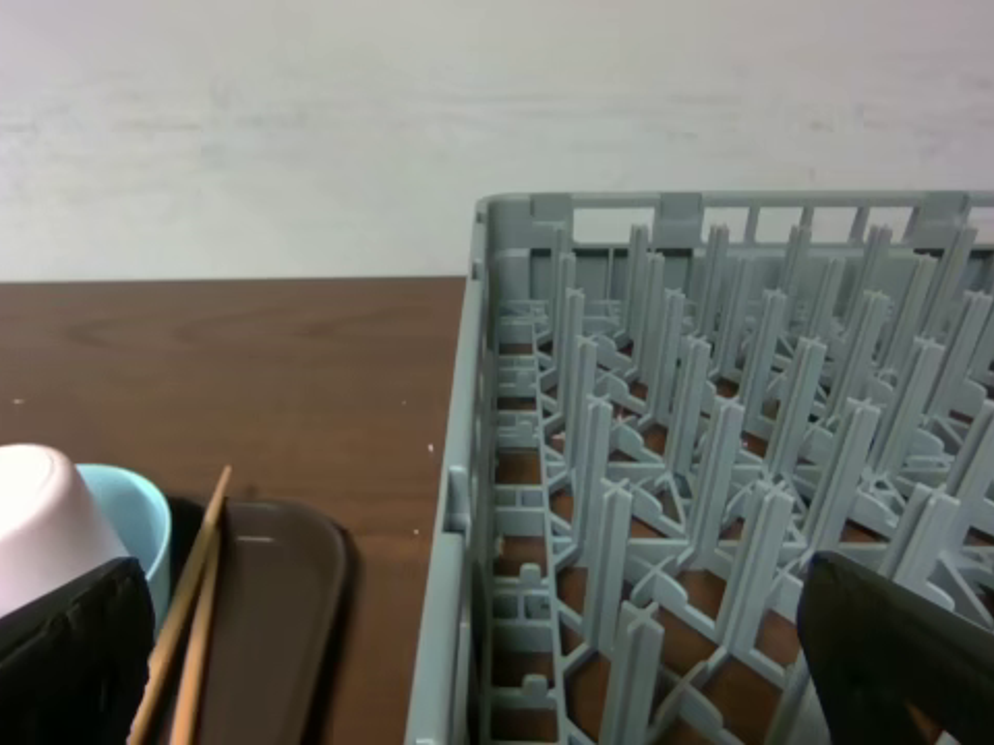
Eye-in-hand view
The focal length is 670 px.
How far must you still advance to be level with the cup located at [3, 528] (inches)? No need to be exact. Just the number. 4
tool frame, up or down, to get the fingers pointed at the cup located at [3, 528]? down
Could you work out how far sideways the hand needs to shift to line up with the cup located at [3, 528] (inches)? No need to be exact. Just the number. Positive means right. -6
